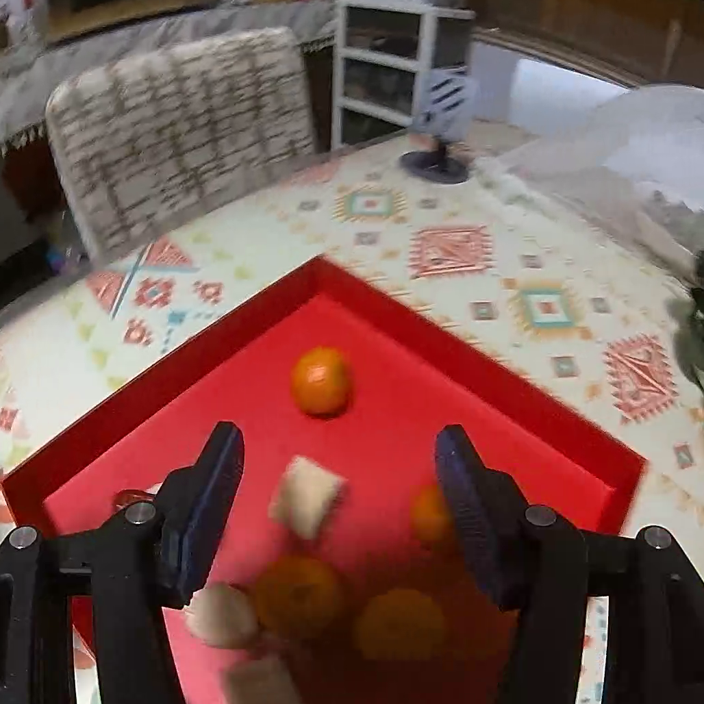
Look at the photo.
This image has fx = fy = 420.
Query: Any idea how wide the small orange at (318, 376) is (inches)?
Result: 1 in
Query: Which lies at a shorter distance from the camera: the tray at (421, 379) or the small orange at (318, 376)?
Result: The small orange
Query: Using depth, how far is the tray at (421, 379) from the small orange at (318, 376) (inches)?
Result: 3 in
